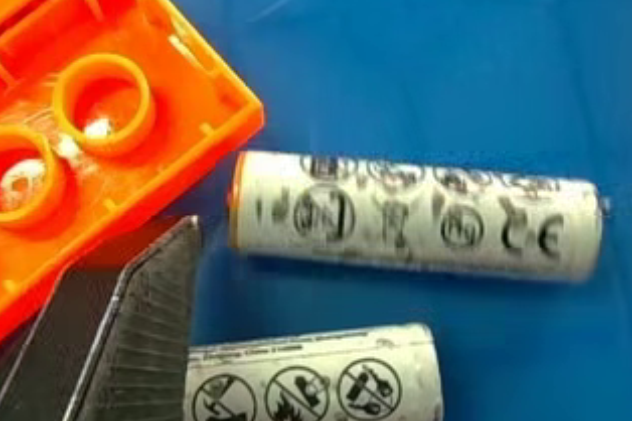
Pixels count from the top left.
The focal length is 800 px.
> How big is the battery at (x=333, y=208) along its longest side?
2.0 inches
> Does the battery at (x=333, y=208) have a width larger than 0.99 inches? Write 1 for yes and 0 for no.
0
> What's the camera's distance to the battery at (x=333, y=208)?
4.3 inches
